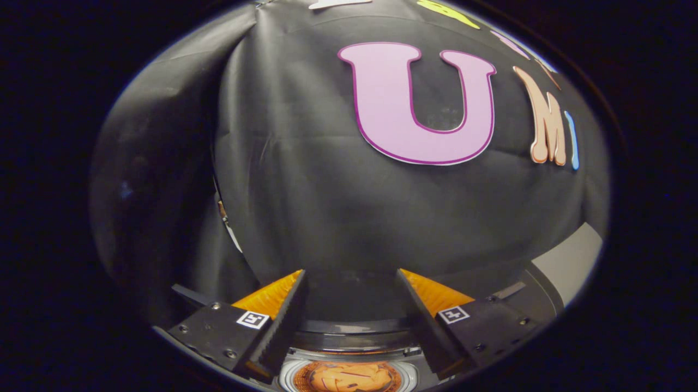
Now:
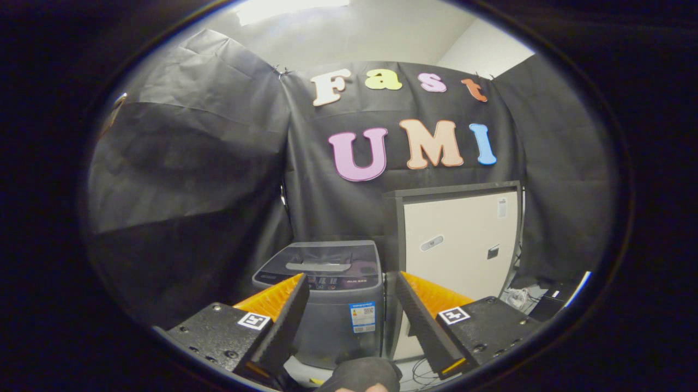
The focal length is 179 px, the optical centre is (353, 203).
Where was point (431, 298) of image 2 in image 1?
on the gripper
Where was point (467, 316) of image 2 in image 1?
on the gripper
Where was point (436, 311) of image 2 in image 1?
on the gripper
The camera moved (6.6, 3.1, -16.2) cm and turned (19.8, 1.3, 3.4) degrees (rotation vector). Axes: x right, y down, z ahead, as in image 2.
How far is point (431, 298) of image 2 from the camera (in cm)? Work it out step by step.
Same point in image 1: it moves with the camera, so can't triangulate
Depth: about 9.0 cm
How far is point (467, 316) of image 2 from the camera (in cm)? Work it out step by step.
Same point in image 1: it moves with the camera, so can't triangulate
Depth: about 5.4 cm
